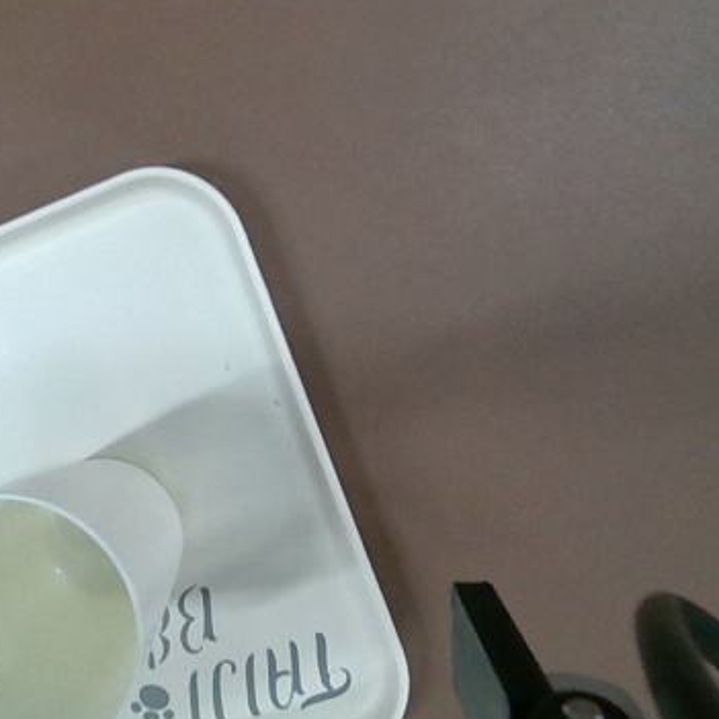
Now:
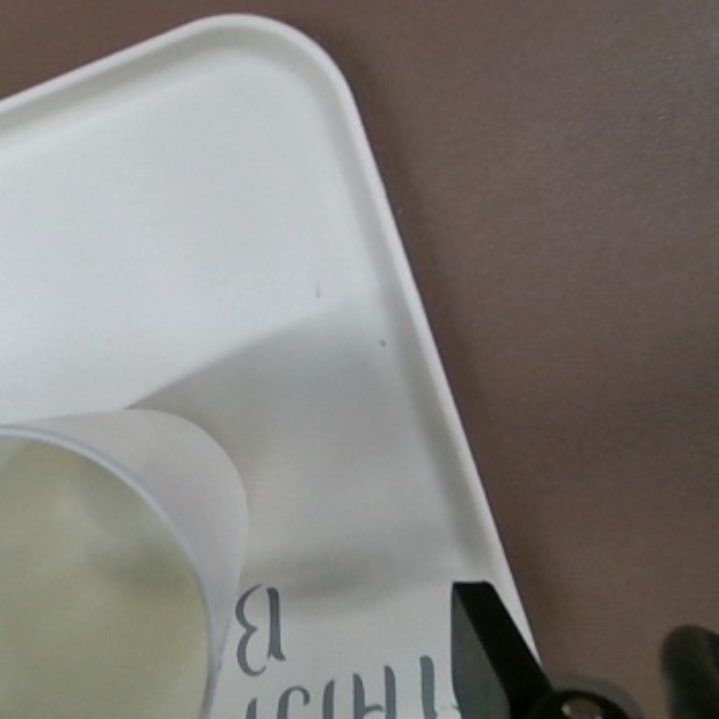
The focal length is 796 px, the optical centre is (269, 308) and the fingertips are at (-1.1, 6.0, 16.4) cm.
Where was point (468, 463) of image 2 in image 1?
[338, 492]
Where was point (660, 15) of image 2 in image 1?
[467, 155]
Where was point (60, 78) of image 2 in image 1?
[27, 216]
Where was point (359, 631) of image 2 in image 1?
[270, 617]
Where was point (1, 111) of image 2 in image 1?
out of view
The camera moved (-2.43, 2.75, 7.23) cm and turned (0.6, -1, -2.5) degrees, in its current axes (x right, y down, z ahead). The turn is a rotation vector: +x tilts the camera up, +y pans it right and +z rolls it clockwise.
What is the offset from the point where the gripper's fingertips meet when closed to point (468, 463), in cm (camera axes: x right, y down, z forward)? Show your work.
Same point in image 1: (338, 492)
Lens distortion: small
Corrected for the turn = (338, 492) rotated by (-0.6, 1, 2.5) degrees = (344, 504)
Parallax in x = 344 − 468 = -124 px
Pixels from centre = 344 − 269 = 75 px
Depth = (focal length × move right − pixels from centre × move ahead) / parallax = (796 × (-2.43) − 75 × 7.23) / (-124) = (-1934.28 − 542.25) / (-124) = -2476.53 / (-124) = 20.0 cm
Right of the camera = (x − centre x) × depth / focal length = (468 − 269) × 20.0 / 796 = 5.0 cm
Down from the camera = (y − centre y) × depth / focal length = (463 − 308) × 20.0 / 796 = 3.9 cm
From the fingertips = (right, down, depth) − fingertips = (5.0, 3.9, 20.0) − (-1.1, 6.0, 16.4) = (6.1, -2.1, 3.6) cm
Would the fingertips close on that exact spot? no
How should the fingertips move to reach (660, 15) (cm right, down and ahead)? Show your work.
Same point in image 1: (467, 155)
Lens distortion: small
Corrected for the turn = (467, 155) rotated by (-0.6, 1, 2.5) degrees = (488, 172)
Parallax in x = 488 − 660 = -172 px
Pixels from centre = 488 − 269 = 219 px
Depth = (focal length × move right − pixels from centre × move ahead) / parallax = (796 × (-2.43) − 219 × 7.23) / (-172) = (-1934.28 − 1583.37) / (-172) = -3517.65 / (-172) = 20.5 cm
Right of the camera ≈ 10.2 cm
Down from the camera ≈ -7.6 cm
From the fingertips = (right, down, depth) − fingertips = (10.2, -7.6, 20.5) − (-1.1, 6.0, 16.4) = (11.3, -13.6, 4.1) cm
Would the fingertips close on that exact spot? no
